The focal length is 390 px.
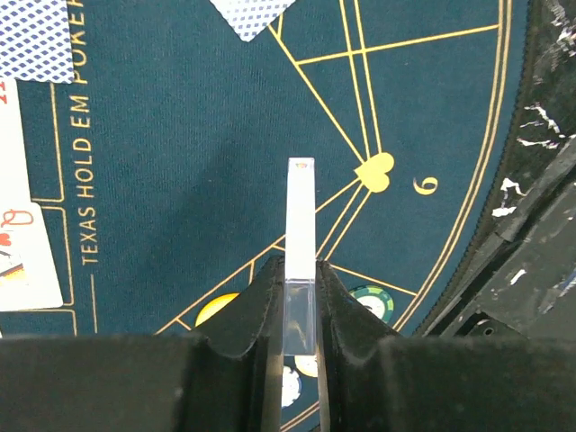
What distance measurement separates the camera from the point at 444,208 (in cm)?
23.7

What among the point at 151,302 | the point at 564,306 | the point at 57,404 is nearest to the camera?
the point at 57,404

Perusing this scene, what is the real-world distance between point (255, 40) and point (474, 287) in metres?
0.227

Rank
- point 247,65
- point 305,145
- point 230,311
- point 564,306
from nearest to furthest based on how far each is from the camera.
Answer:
1. point 230,311
2. point 247,65
3. point 305,145
4. point 564,306

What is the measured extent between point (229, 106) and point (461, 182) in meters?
0.144

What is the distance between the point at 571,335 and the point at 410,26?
0.291m

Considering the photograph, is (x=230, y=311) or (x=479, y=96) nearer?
(x=230, y=311)

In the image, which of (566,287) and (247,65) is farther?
(566,287)

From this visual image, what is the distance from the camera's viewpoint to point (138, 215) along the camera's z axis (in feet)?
0.683

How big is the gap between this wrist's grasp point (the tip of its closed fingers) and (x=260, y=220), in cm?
7.6

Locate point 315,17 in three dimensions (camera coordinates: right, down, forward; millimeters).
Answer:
(13, -93, 183)

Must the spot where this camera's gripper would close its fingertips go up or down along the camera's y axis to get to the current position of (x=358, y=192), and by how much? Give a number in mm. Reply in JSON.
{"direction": "up", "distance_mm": 33}

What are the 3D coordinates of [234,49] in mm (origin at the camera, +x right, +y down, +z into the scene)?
(-25, -78, 183)

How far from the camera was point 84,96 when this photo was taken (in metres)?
0.182

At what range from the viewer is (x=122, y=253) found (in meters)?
0.215

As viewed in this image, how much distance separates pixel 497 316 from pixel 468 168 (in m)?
0.138

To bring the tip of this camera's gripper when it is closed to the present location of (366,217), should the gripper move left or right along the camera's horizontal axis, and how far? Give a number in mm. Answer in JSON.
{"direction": "right", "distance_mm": 43}

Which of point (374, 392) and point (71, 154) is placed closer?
point (374, 392)

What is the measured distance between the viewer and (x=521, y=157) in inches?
9.32

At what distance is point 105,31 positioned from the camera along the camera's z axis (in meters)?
0.172

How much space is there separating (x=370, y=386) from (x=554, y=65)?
25.6cm

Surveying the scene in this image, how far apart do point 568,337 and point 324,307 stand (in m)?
0.326

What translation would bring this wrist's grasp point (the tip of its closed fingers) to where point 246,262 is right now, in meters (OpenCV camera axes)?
(-0.029, 0.008, 0.081)

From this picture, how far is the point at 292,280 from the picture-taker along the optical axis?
0.119 meters

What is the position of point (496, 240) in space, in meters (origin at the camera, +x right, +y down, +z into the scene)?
(0.146, 0.017, 0.264)

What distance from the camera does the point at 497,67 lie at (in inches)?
8.12

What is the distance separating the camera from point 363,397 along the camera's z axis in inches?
1.40
